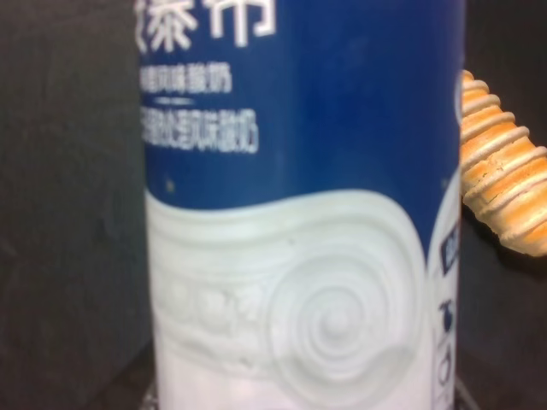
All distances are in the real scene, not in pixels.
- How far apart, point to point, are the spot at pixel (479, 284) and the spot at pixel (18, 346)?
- 27.3 centimeters
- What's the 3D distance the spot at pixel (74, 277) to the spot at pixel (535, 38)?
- 39.2 centimeters
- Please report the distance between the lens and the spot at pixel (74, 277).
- 31.1 centimeters
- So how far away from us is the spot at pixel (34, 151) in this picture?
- 34.9 centimeters
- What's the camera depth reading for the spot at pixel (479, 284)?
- 32.1 centimeters
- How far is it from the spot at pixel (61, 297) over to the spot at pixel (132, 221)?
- 6.2 centimeters
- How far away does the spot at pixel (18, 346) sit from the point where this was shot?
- 28.9 centimeters
